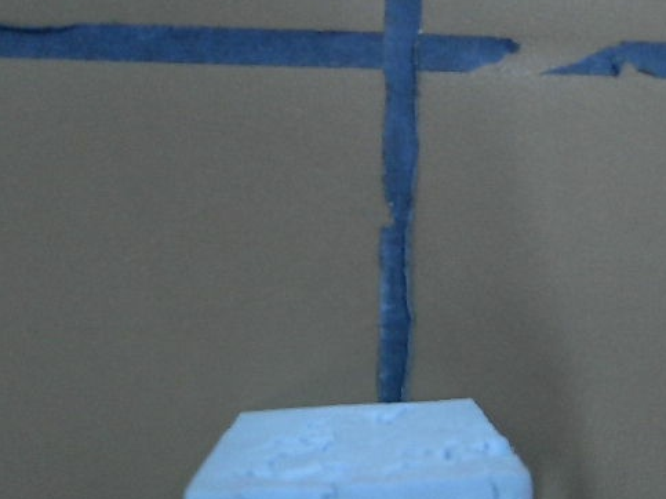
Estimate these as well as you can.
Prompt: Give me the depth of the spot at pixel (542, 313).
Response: 17.1 centimetres.

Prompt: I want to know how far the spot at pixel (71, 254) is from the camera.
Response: 17.0 centimetres.

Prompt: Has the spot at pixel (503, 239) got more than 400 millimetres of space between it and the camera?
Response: No.

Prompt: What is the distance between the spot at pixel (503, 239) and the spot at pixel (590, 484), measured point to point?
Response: 7.0 centimetres.

